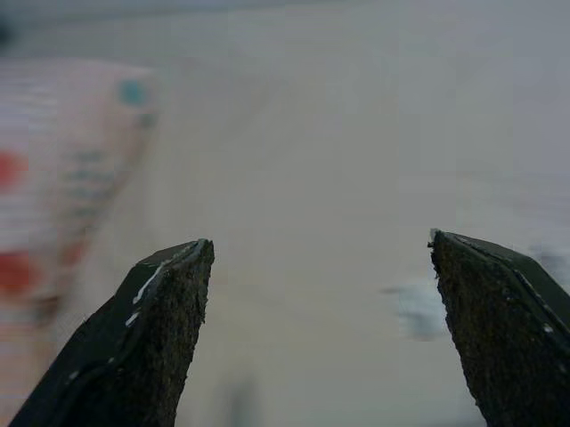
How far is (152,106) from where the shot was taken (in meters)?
0.582

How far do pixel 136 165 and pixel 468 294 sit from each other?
1.610ft

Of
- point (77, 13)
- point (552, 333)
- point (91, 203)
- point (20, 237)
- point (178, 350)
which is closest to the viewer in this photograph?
point (552, 333)

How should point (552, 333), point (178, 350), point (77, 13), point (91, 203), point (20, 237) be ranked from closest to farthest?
1. point (552, 333)
2. point (178, 350)
3. point (20, 237)
4. point (91, 203)
5. point (77, 13)

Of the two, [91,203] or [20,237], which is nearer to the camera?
[20,237]

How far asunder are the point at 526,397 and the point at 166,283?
7.0 cm

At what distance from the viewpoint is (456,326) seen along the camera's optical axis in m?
0.092

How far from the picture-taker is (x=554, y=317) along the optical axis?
2.40 inches

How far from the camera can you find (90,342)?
6.1 centimetres

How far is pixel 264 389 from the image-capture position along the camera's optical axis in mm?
316

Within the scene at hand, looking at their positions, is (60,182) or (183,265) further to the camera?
(60,182)

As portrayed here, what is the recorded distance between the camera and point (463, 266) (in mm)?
88

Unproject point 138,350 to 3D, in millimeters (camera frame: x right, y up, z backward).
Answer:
(-25, -24, -62)

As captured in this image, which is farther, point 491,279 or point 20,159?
point 20,159

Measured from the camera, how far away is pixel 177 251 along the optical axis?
0.091 metres

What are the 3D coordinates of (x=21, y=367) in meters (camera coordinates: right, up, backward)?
(-0.209, -0.122, -0.288)

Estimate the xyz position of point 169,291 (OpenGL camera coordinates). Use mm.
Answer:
(-24, -16, -75)

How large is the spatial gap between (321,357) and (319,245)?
0.117 metres

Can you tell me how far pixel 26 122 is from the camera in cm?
36.8

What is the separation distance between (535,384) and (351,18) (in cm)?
89.3

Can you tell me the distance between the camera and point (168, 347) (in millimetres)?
74

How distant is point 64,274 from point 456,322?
1.369 ft
